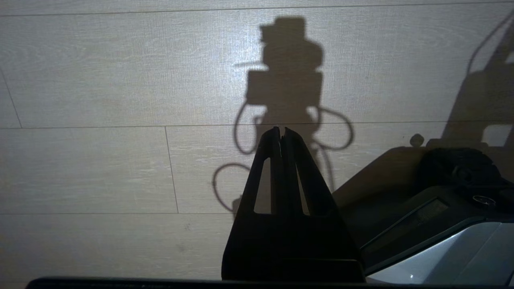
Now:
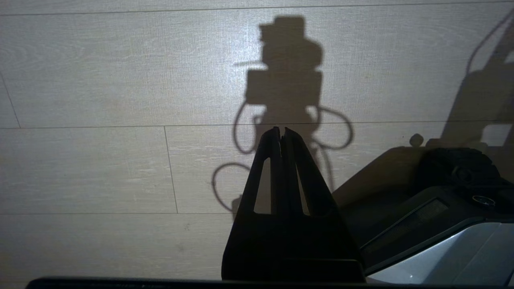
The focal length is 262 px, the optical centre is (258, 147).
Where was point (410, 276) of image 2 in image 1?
[411, 276]
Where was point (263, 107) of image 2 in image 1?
[264, 108]
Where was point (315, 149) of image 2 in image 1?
[315, 149]
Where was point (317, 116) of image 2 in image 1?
[317, 116]
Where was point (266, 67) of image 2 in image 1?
[266, 68]
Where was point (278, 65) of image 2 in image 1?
[279, 66]
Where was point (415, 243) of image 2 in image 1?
[415, 242]
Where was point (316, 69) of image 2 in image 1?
[317, 69]
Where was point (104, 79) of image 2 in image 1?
[105, 79]
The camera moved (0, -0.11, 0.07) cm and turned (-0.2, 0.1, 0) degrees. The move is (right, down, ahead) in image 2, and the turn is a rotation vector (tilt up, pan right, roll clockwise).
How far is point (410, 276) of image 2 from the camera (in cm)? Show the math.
Same point in image 1: (411, 276)
Lens distortion: small
With the camera's turn undone = (411, 276) rotated by (0.2, -0.1, 0) degrees = (410, 275)
Parallax in y = 275 - 276 = -1 px, too small to triangulate
Depth: about 29.8 cm
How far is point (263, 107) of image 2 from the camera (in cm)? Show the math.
Same point in image 1: (264, 108)
Lens distortion: small
With the camera's turn undone = (264, 108) rotated by (0.2, -0.1, 0) degrees = (264, 107)
Parallax in x = 264 - 263 = 1 px, too small to triangulate
Depth: about 47.6 cm
